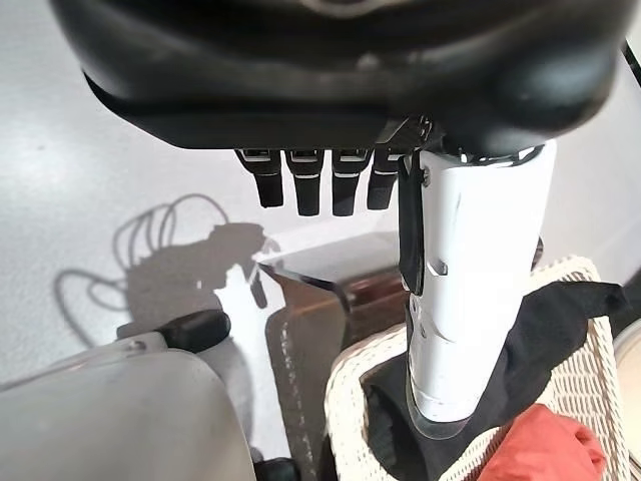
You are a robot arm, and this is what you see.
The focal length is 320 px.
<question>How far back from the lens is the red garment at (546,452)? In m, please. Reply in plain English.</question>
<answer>Close to 0.345 m.</answer>
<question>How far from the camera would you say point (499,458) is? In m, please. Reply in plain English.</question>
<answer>That's 0.349 m.</answer>
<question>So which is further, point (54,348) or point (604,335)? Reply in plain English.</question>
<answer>My answer is point (54,348).</answer>
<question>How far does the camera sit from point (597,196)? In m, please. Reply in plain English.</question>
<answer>I'd estimate 0.900 m.</answer>
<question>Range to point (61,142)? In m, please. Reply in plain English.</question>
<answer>Roughly 0.514 m from the viewpoint.</answer>
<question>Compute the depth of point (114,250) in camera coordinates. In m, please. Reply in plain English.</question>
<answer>Point (114,250) sits about 0.513 m away.</answer>
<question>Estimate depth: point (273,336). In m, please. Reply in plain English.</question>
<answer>Roughly 0.572 m.</answer>
